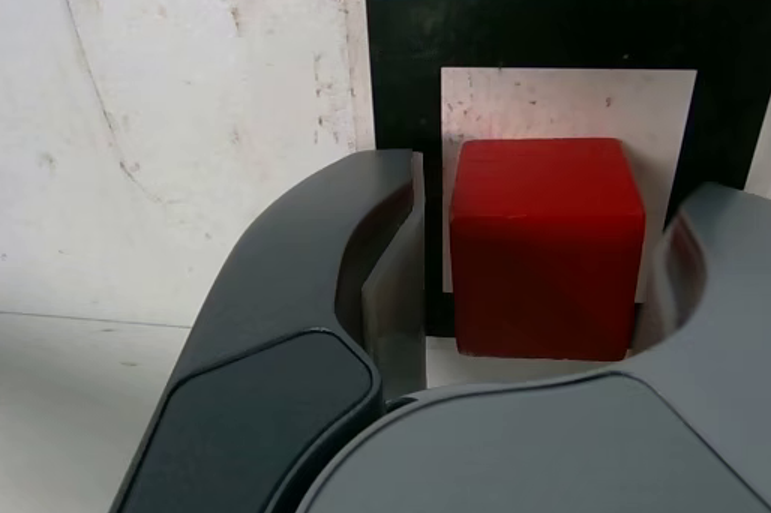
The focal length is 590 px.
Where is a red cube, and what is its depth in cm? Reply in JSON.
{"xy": [548, 221], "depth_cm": 11.5}
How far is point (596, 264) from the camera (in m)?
0.117
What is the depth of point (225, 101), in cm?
15.6
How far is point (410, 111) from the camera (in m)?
0.150
